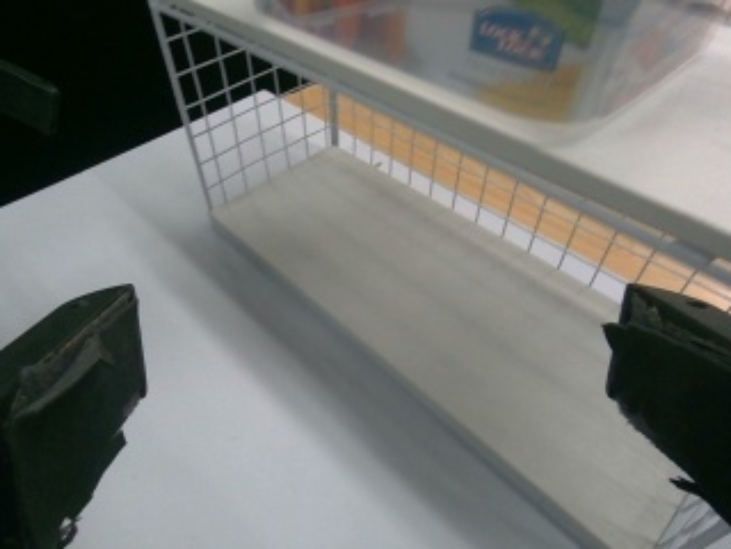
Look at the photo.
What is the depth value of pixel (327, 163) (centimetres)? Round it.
It's 49 centimetres away.

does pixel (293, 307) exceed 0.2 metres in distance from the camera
yes

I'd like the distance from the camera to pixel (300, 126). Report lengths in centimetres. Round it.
I'd say 56 centimetres.

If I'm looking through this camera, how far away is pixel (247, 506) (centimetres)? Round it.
Depth: 28 centimetres.

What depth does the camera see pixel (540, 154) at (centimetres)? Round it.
17 centimetres or so.

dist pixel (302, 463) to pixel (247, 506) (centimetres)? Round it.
Estimated: 4 centimetres.

